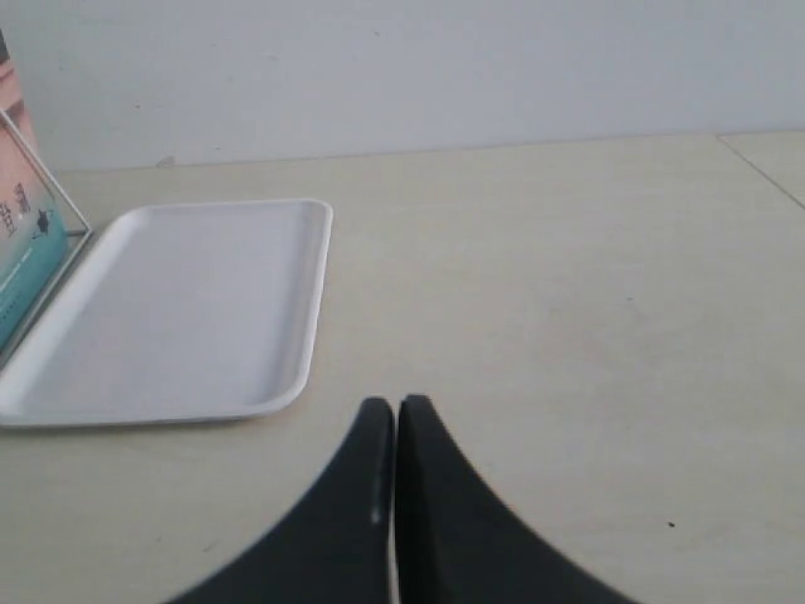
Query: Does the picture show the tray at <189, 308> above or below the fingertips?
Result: above
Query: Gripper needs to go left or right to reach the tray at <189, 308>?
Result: left
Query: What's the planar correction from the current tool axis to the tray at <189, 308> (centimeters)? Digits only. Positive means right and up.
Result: -14.8, -10.7
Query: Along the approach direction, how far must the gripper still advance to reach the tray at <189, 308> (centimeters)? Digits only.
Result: 31.3
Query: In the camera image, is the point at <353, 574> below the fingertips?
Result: yes
